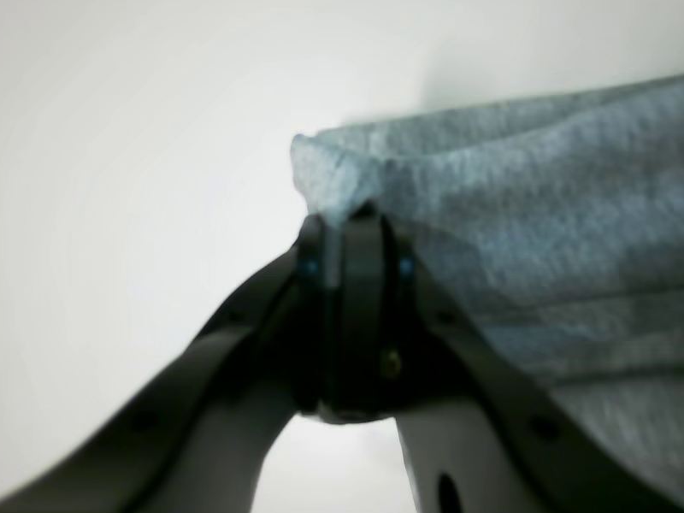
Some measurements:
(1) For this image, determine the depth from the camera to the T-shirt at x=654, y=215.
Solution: The T-shirt at x=654, y=215 sits about 12.9 cm away.
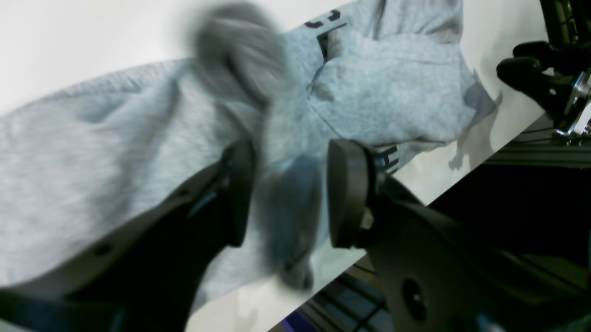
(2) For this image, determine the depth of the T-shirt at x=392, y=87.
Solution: The T-shirt at x=392, y=87 sits about 19.7 cm away.
